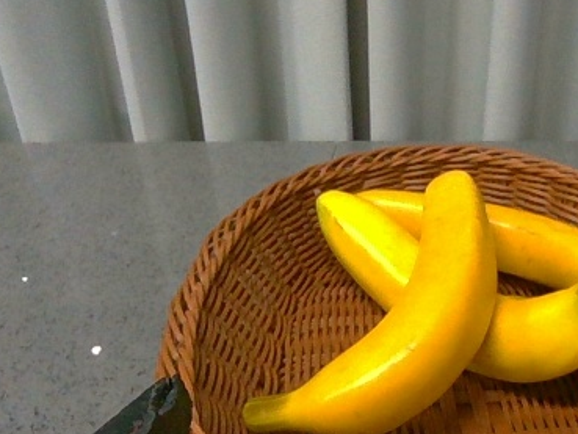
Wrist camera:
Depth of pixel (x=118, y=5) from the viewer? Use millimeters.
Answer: 619 mm
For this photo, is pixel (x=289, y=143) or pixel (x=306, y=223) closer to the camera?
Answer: pixel (x=306, y=223)
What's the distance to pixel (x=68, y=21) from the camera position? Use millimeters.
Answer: 665 mm
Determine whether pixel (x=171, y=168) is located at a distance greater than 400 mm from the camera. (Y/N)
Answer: Y
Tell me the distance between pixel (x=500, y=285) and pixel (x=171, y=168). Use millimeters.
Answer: 347 mm
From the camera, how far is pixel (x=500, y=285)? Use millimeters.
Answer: 366 mm
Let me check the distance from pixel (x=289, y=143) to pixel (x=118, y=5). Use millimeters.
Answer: 204 mm
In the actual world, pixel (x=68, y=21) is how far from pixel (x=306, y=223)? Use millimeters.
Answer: 403 mm
